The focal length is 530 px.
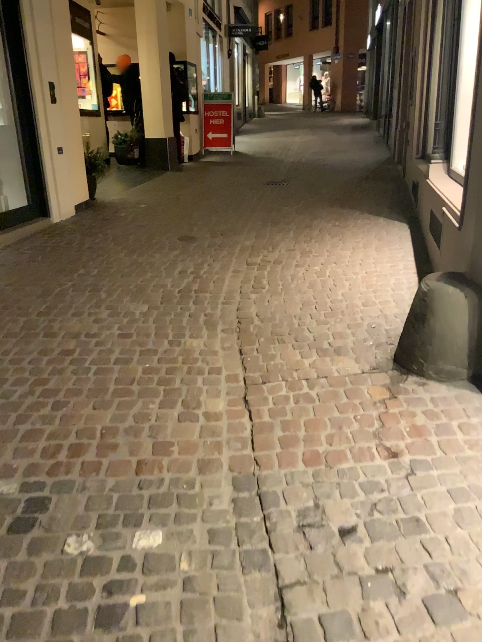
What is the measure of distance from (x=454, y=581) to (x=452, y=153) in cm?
362

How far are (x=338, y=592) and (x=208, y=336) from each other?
180cm

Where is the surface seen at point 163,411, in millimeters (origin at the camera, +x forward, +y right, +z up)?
(2420, -349, -443)

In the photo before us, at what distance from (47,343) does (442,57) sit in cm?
406

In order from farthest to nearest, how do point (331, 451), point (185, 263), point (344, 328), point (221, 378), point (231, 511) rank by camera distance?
point (185, 263) > point (344, 328) > point (221, 378) > point (331, 451) > point (231, 511)

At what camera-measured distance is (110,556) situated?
5.39ft

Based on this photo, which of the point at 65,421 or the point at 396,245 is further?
the point at 396,245

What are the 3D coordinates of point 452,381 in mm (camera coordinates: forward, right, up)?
(2500, 996, -316)

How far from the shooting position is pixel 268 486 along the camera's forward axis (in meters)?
1.95

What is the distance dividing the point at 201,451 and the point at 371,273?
222 centimetres

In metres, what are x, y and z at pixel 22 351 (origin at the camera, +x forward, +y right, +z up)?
(2.91, -1.19, -0.20)

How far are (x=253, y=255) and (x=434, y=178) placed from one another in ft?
5.01

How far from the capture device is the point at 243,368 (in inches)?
109

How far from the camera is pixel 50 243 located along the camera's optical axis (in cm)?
491

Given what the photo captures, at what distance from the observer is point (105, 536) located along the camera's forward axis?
172cm

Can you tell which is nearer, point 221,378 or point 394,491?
point 394,491

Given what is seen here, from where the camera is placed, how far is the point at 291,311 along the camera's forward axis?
3393 millimetres

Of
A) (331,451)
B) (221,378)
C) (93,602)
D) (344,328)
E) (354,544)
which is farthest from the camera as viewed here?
(344,328)

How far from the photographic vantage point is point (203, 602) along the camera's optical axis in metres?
1.51

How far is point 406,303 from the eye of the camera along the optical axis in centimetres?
331

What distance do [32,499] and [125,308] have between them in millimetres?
1758

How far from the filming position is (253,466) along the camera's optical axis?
6.76 ft

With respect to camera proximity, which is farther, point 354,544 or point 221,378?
point 221,378
